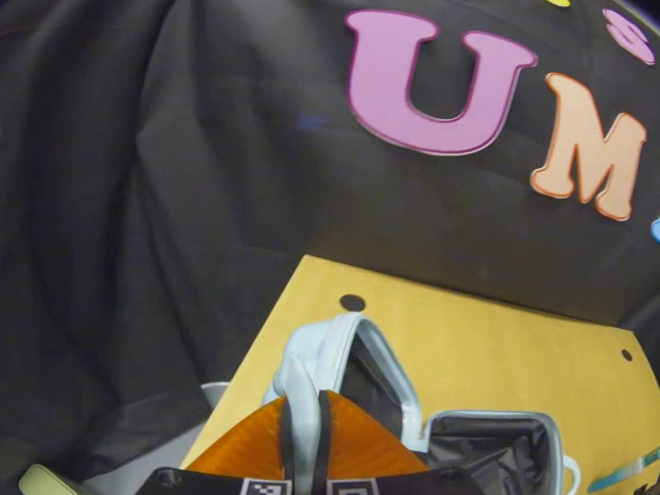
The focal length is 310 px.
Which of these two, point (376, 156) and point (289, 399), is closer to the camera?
point (289, 399)

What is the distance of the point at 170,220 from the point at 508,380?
30.84 inches

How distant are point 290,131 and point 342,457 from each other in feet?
1.759

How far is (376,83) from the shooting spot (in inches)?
16.96

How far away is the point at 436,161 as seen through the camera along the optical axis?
490 millimetres

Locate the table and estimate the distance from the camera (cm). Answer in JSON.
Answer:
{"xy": [496, 370], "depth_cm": 43.1}

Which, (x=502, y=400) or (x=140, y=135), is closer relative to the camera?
(x=502, y=400)

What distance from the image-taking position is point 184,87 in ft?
1.558

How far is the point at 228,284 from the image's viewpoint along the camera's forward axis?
0.752 m

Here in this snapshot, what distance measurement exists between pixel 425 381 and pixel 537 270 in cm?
38.9

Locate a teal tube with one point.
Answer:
(624, 473)

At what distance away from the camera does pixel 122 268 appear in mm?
629

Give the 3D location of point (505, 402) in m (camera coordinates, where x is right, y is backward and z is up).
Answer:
(0.283, -0.369, -0.269)

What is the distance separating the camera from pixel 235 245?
2.237 feet

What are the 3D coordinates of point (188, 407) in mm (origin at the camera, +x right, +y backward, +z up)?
(-466, -810, -598)

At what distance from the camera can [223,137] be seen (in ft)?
1.750

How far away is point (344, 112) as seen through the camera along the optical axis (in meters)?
0.475

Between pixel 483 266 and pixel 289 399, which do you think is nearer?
pixel 289 399

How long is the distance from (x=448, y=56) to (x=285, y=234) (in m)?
0.511
